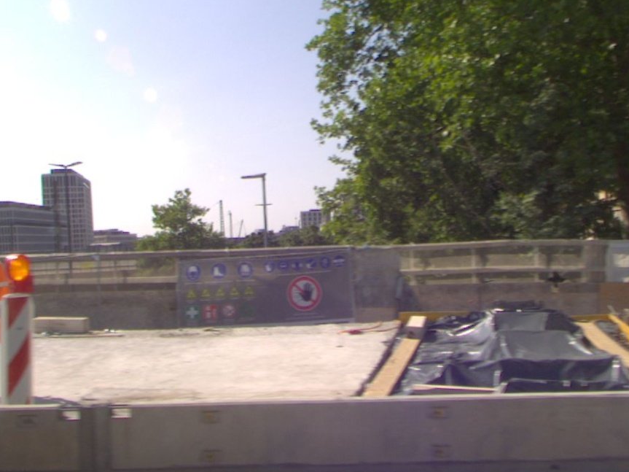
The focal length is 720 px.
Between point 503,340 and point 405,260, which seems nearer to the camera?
point 503,340

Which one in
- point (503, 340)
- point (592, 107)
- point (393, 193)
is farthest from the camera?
point (393, 193)

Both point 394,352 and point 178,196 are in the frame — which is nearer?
point 394,352

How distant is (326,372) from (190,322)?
546 cm

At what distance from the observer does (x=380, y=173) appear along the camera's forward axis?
61.3ft

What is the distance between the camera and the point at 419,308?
46.2ft

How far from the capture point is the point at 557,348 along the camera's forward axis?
897cm

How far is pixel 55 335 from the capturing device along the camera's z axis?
40.5ft

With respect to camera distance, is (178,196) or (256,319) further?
(178,196)

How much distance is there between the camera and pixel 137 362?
9.90m

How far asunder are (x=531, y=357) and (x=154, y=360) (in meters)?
5.08

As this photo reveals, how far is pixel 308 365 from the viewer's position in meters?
9.41

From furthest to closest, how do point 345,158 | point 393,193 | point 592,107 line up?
point 345,158 > point 393,193 > point 592,107

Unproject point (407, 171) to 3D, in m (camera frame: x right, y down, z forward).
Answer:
(2.20, -1.47, 17.33)

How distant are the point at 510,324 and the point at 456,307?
325 cm

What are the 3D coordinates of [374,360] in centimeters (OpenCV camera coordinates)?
(82, 163, 969)

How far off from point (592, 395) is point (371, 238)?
389 inches

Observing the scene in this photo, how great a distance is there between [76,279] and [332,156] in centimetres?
863

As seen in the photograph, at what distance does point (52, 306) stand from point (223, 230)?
46.1m

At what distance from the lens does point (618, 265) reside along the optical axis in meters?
14.3

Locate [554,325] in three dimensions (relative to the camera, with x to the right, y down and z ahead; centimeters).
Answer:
(363, 131, 1093)

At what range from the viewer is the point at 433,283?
46.9 ft

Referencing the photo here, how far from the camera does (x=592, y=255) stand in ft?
47.2
